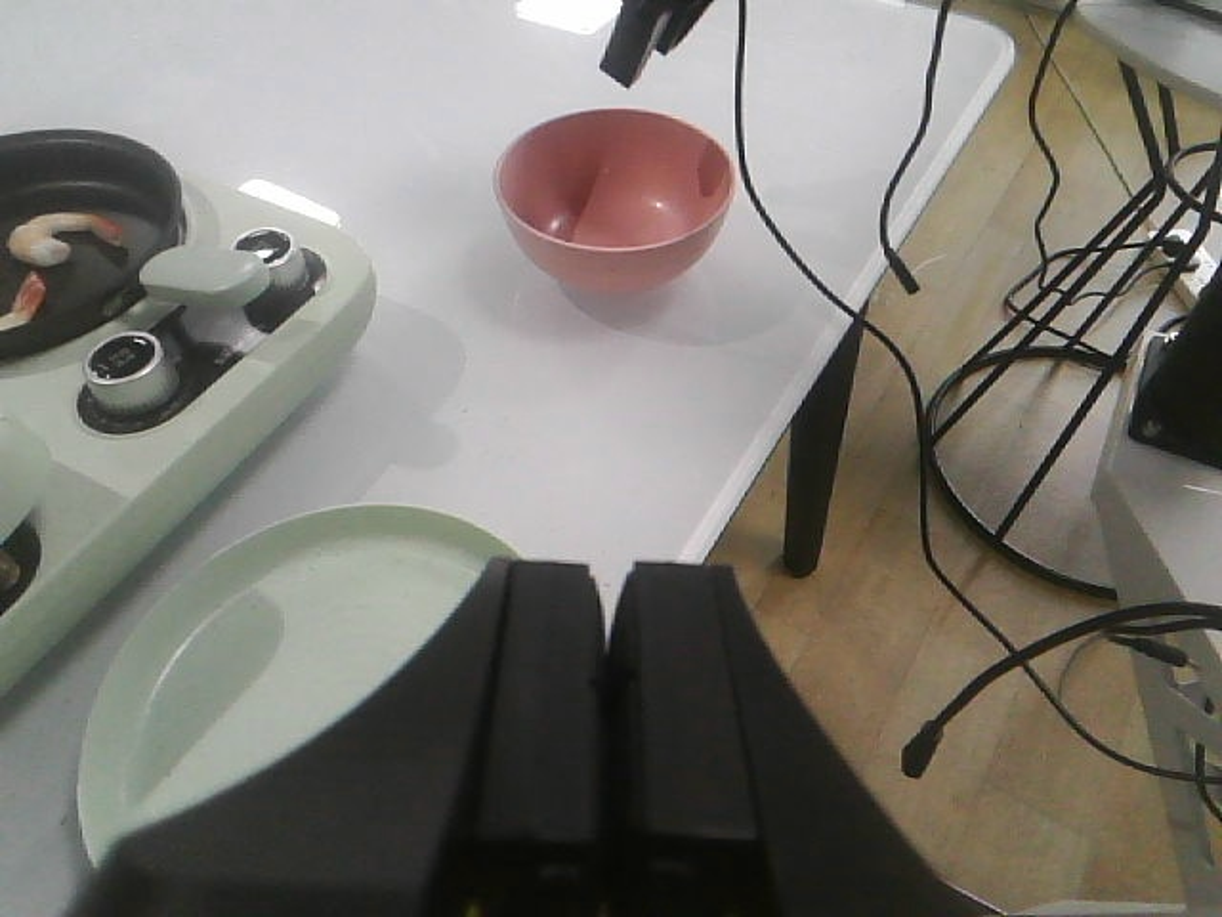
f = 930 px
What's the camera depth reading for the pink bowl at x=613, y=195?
56.9 cm
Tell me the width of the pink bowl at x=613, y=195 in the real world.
13.0 cm
